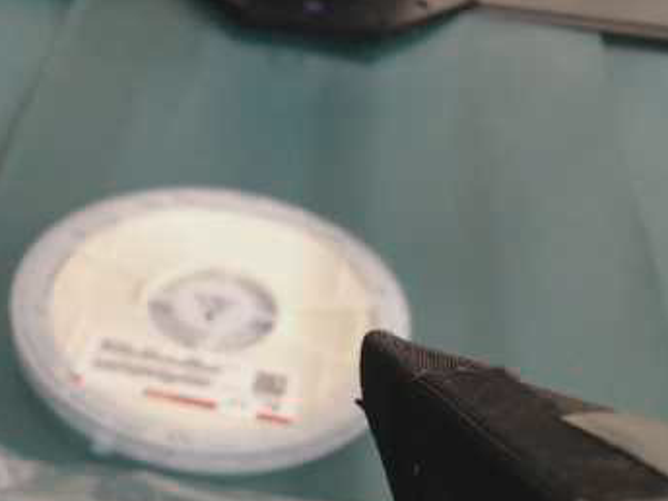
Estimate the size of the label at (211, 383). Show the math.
True size ≈ 8.8 cm
Opposite edges: (84, 356), (294, 402)
Size in pixels = √((294 - 84)² + (402 - 356)²) = 215 px
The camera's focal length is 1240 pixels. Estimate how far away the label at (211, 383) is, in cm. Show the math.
Distance = focal length · true size / size in pixels = 1240 · 8.8 / 215 = 50.8 cm
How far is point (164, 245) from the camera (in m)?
0.565
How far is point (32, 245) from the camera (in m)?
0.568
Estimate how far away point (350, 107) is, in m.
0.675
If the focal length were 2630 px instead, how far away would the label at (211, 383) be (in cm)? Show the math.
Distance = focal length · true size / size in pixels = 2630 · 8.8 / 215 = 107.6 cm
